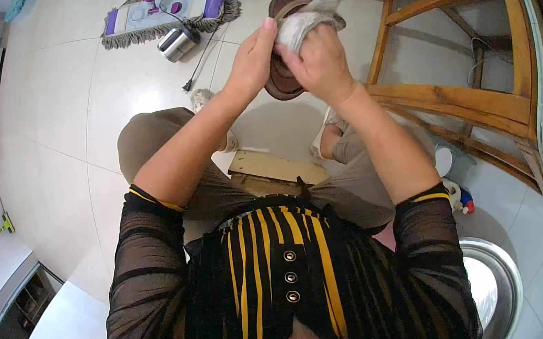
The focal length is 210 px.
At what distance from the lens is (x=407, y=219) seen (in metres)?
0.254

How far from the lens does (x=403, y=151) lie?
0.251 metres

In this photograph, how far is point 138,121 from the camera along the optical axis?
298 millimetres

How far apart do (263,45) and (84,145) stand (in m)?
0.971

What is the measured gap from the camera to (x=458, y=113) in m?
0.286

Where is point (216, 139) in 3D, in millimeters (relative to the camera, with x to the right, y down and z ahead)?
(-69, -38, 258)

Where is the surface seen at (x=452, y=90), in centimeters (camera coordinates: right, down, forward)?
(35.2, -15.6, 27.6)

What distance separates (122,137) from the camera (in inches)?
11.52

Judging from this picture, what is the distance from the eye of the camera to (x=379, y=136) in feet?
0.857

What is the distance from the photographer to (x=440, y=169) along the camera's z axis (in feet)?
2.298

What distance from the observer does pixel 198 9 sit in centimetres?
53.3

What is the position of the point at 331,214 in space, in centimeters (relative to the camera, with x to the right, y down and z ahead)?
(12.1, 9.0, 41.0)

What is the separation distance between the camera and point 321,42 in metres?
0.220
